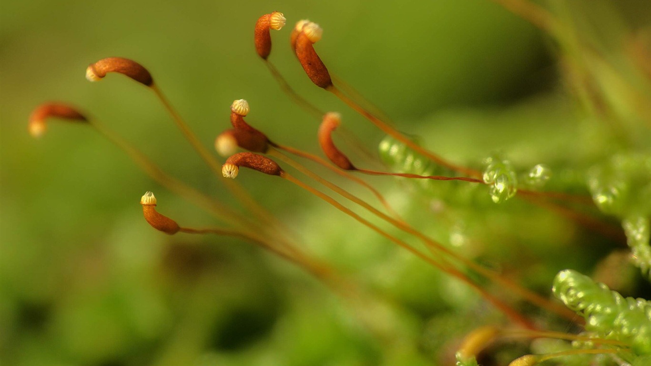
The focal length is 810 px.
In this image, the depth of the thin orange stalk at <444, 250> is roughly three centimetres.
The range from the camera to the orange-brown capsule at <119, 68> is three centimetres.
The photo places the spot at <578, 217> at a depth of three centimetres.
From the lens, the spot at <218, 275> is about four centimetres away.
